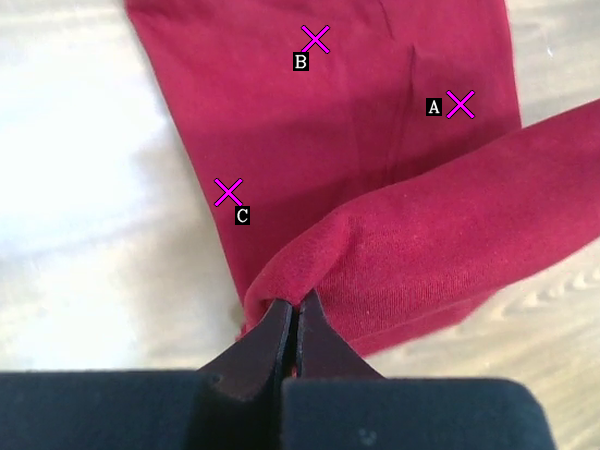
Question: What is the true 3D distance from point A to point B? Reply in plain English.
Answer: My estimate is 0.110 m.

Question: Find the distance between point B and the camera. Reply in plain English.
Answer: That's 0.254 m.

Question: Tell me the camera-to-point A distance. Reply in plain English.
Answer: Close to 0.289 m.

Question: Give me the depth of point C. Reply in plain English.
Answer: The camera is 0.251 m from point C.

